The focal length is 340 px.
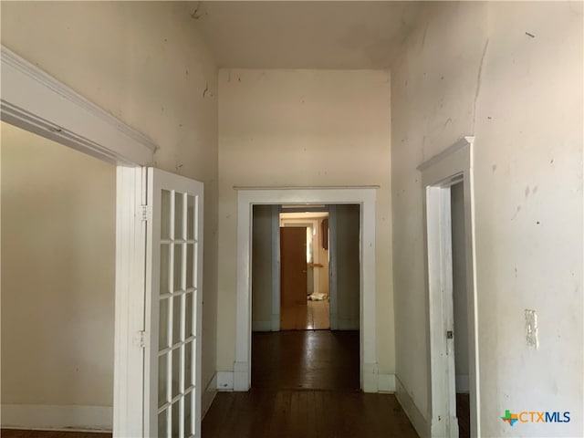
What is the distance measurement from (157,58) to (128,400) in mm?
2028

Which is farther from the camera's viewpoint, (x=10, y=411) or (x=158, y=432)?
(x=10, y=411)

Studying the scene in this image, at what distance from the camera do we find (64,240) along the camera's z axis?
2.85 meters

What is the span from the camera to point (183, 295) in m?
2.32

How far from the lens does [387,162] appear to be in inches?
138

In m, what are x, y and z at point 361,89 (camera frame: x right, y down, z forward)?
(0.74, -1.37, 3.56)

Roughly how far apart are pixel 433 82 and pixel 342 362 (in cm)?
336

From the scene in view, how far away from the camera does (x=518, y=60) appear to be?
144 centimetres

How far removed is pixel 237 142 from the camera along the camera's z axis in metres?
3.57

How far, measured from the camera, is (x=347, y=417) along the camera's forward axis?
114 inches

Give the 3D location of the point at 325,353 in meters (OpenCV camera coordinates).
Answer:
(0.46, 1.85, 4.61)

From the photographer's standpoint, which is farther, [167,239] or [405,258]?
[405,258]

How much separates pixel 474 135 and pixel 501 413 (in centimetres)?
138

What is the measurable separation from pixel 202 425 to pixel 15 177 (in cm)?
263

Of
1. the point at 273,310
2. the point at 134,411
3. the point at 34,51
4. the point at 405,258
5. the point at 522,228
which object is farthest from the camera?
the point at 273,310

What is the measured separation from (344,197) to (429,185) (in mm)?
1152

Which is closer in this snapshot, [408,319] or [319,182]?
[408,319]

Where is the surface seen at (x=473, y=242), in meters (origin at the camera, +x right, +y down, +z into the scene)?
(0.97, 0.12, 1.80)

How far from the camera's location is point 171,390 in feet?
7.03

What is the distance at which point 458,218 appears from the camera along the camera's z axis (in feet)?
10.5

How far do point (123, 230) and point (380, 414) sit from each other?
2.61 metres

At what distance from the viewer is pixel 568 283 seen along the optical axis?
1184 millimetres

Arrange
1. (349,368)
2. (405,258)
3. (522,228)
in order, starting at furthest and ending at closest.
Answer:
1. (349,368)
2. (405,258)
3. (522,228)
